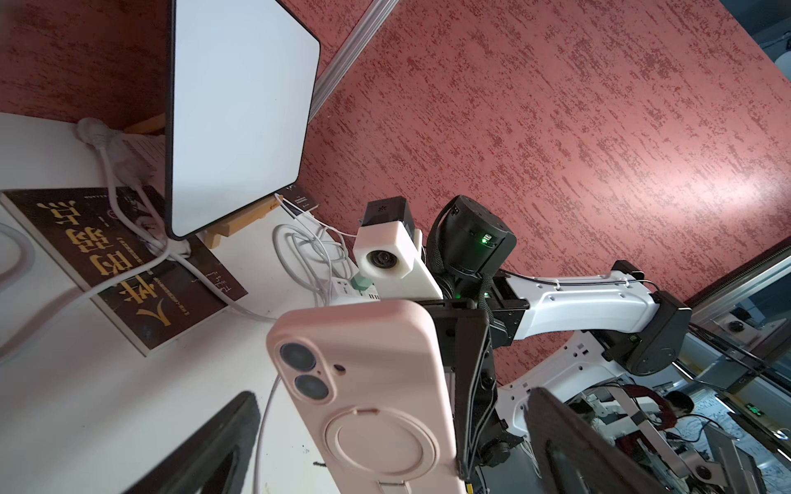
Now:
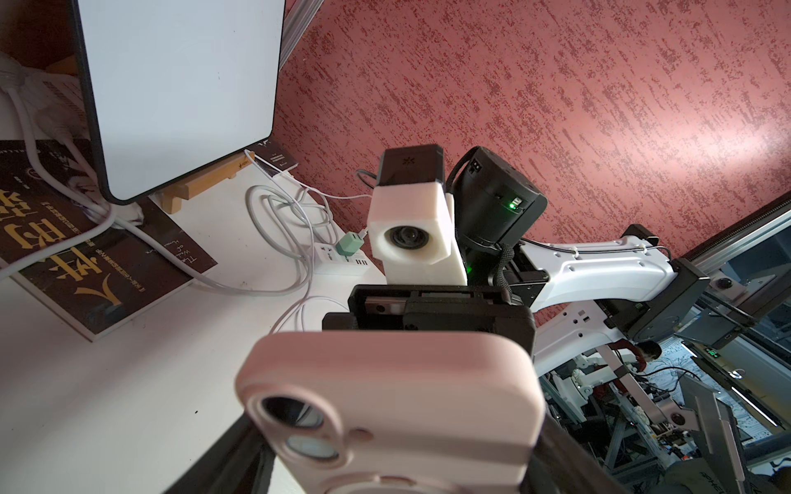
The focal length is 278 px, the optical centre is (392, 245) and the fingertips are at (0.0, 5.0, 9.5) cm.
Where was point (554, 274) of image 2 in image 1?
[534, 302]
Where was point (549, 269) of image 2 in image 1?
[530, 298]
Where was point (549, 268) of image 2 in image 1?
[530, 297]
